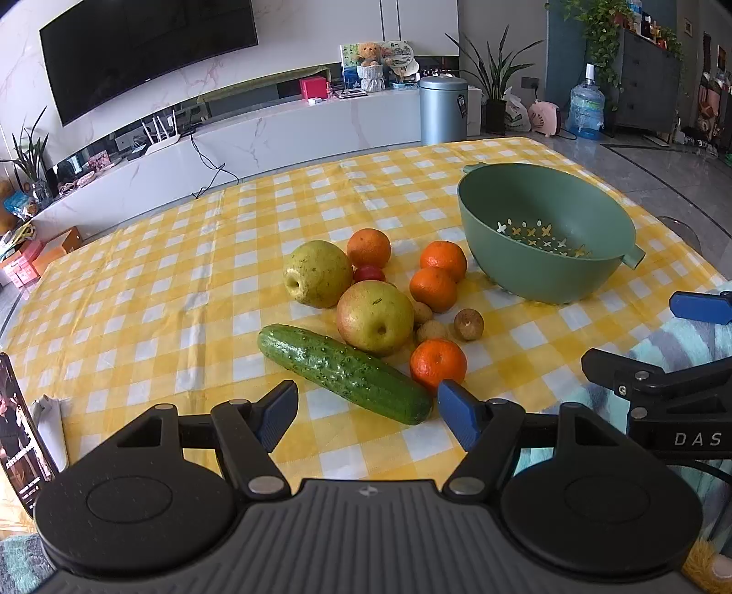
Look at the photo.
Query: With the camera at the origin and axes x right, y up, z backward, what are the coordinates of the cucumber in inches?
Result: (-0.3, -2.0, -9.4)
Query: Can you work out the 3D position of the green colander relative to the camera? Please use x right, y up, z backward and give the numbers in inches.
Result: (9.1, 3.8, -15.6)
